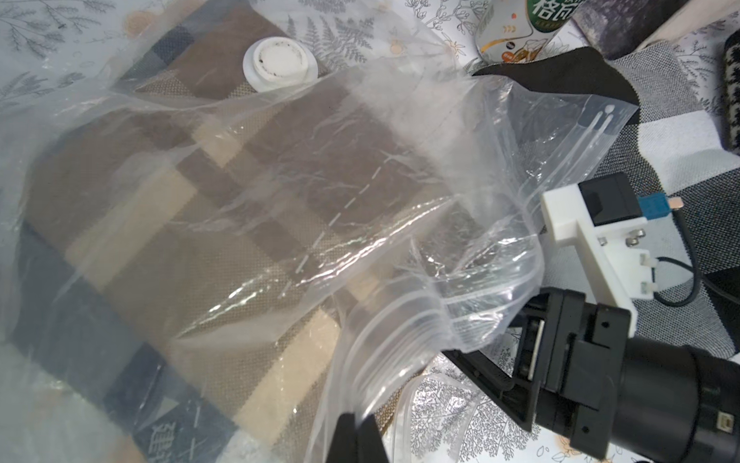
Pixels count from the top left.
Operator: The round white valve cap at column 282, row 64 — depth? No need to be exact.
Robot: Roughly 28 cm from the viewpoint.
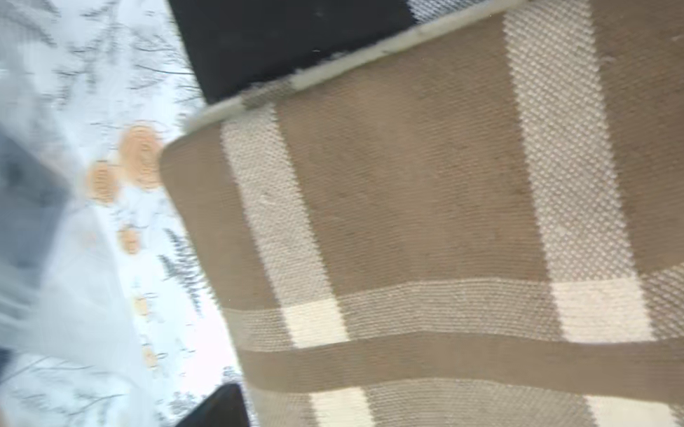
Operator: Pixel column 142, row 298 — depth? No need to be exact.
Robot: Roughly 38 cm from the viewpoint.
